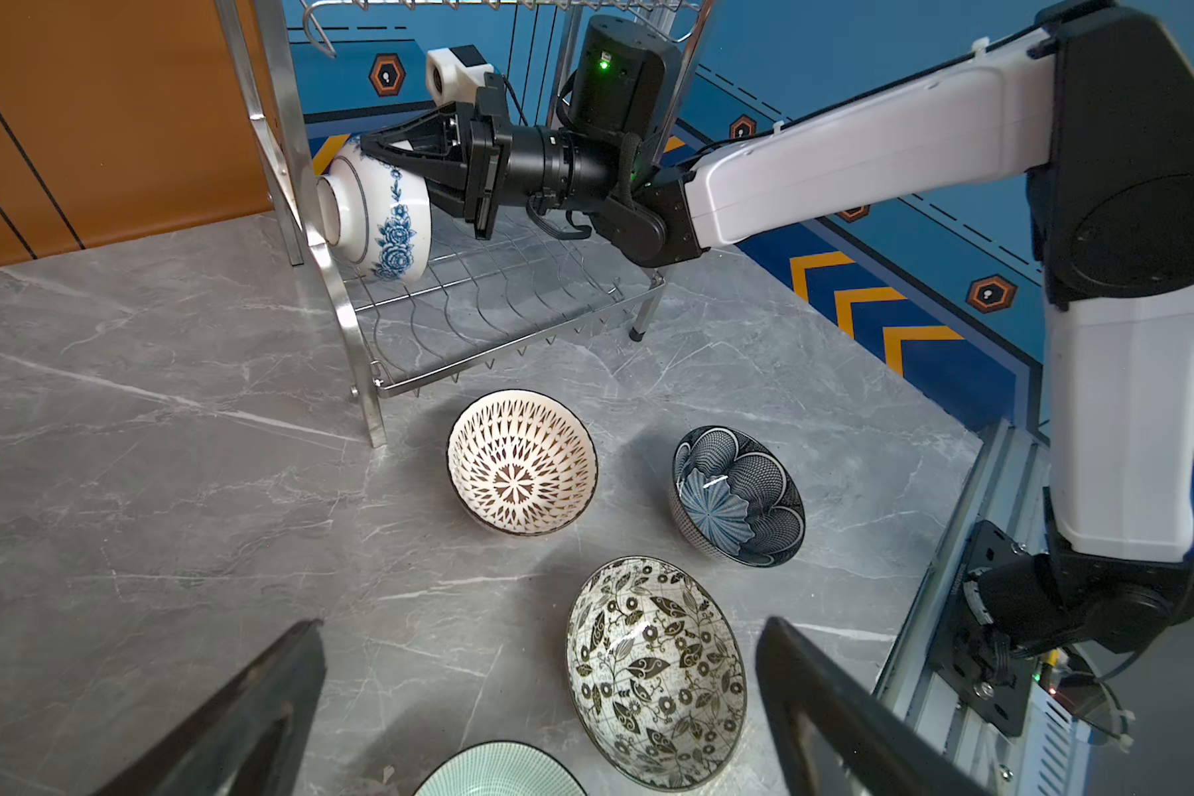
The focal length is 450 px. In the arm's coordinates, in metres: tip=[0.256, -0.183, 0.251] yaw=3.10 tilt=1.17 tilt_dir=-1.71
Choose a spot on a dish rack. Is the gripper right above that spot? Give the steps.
Dish rack: at (506, 310)
Going straight down, the gripper lands at: (455, 737)
Offset right in the picture ~ 0.011 m
Offset up in the picture ~ 0.362 m
Picture right, in the arm's axes = (cos(yaw), sin(yaw)) = (cos(3.10), sin(3.10)) = (-0.999, 0.042)
Picture up, in the arm's axes = (-sin(yaw), cos(yaw)) = (-0.042, -0.999)
Move = offset right * picture right + offset up * picture up = 0.011 * (-0.999, 0.042) + 0.362 * (-0.042, -0.999) = (-0.026, -0.361) m
New position = tip + move = (0.256, -0.183) + (-0.026, -0.361) = (0.230, -0.544) m
Distance to move = sqrt((-0.026)**2 + (-0.361)**2) = 0.362 m
Lined up (within 0.02 m)? 0.362 >= 0.02, so no
